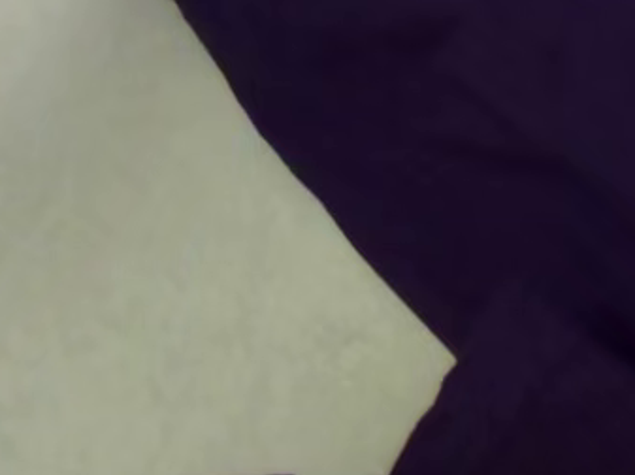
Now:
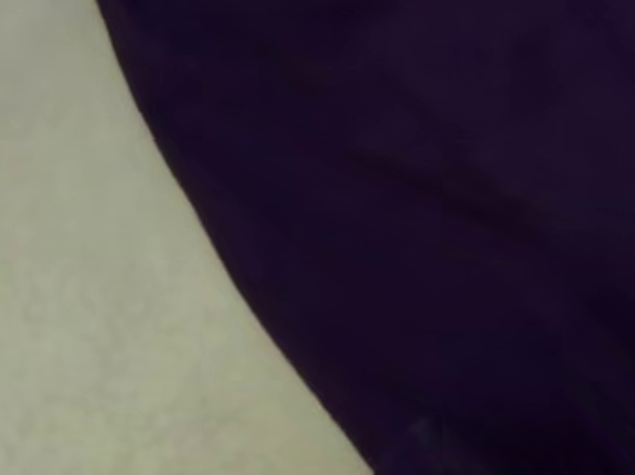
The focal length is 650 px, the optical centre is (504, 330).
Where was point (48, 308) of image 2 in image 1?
[190, 269]
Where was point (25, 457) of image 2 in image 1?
[170, 391]
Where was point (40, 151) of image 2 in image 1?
[174, 148]
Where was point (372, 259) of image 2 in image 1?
[455, 205]
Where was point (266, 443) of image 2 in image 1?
[379, 352]
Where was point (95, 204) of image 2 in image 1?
[228, 185]
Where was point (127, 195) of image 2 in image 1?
[256, 175]
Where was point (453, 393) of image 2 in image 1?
[519, 297]
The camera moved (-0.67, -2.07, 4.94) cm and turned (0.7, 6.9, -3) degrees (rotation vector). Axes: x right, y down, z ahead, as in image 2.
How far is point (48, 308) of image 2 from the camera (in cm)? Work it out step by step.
In image 1: (190, 269)
Lens distortion: too large to triangulate
Depth ~ 15.7 cm
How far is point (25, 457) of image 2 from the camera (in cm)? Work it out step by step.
In image 1: (170, 391)
Lens distortion: too large to triangulate
Depth ~ 15.8 cm
